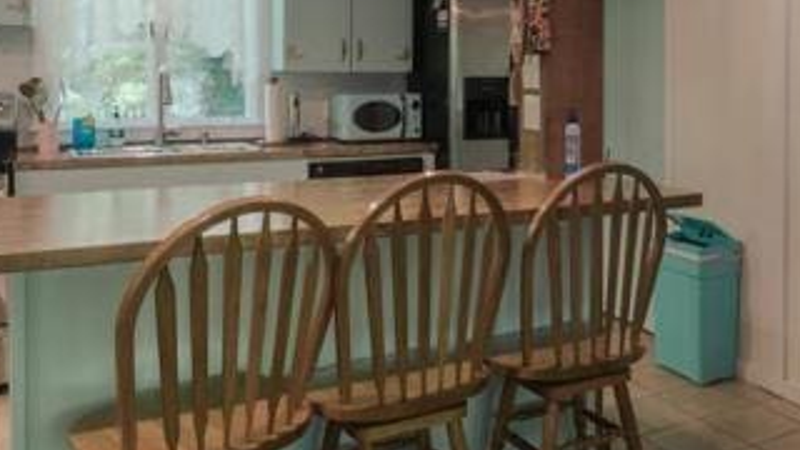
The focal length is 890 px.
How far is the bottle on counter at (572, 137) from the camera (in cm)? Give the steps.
Edges: (573, 108), (573, 173)
True span ≈ 21.7 cm
Span in the image = 173 − 108 = 65 px
Distance from the camera = focal length × true span / span in the image = 890 × 21.7 / 65 = 297.1 cm
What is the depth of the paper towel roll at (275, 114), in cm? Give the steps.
Edges: (275, 76), (275, 144)
True span ≈ 35.7 cm
Span in the image = 144 − 76 = 68 px
Distance from the camera = focal length × true span / span in the image = 890 × 35.7 / 68 = 467.3 cm
